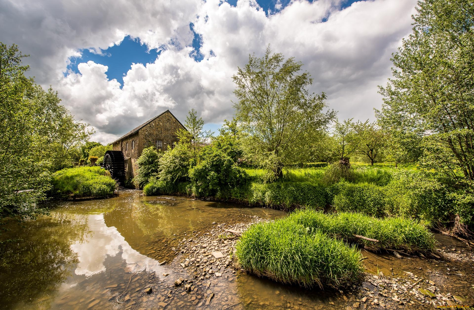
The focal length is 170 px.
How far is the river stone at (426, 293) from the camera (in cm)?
350.9
